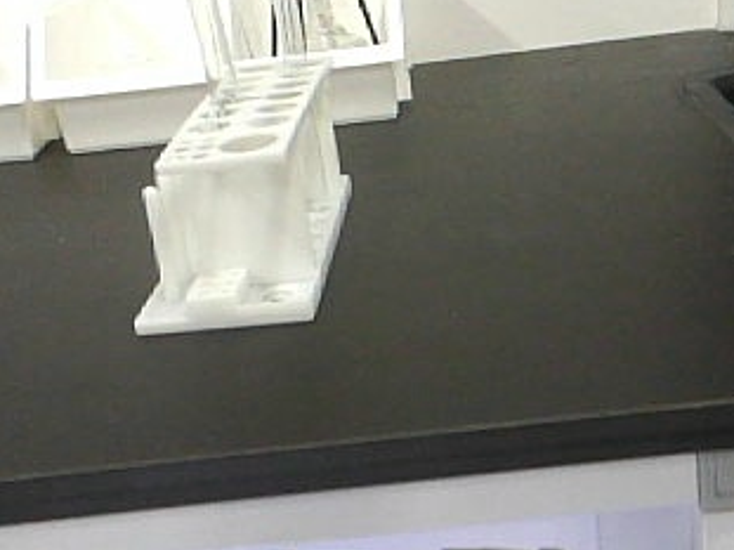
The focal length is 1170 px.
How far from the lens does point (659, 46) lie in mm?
1117

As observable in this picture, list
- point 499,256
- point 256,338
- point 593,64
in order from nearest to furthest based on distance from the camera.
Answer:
point 256,338 → point 499,256 → point 593,64

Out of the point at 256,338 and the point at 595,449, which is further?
the point at 256,338

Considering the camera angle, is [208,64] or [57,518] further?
[208,64]

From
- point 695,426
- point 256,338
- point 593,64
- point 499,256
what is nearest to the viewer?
point 695,426

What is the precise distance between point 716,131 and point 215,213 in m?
0.402

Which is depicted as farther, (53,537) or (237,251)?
(237,251)

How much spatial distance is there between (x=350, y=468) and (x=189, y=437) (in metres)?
0.075

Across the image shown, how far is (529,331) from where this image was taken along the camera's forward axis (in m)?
0.579

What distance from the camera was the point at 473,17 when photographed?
3.846 ft

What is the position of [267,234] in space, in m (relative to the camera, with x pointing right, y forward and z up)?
(-0.054, 0.640, 0.022)

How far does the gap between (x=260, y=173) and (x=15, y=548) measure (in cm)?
21.8

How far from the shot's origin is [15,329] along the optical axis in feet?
2.182

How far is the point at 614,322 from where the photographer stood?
57.5cm

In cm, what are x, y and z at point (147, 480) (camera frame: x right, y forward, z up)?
(-9.5, 50.8, -8.9)

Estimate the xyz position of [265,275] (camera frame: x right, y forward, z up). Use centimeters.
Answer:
(-5.6, 65.2, 0.0)

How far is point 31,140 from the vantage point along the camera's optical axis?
1015mm

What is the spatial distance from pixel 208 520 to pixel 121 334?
0.158m

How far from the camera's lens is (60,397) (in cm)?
57.7

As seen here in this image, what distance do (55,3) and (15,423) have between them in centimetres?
60.1

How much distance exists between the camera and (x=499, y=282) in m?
0.639

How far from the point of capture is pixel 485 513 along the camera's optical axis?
0.517m

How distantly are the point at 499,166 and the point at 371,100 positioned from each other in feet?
0.617
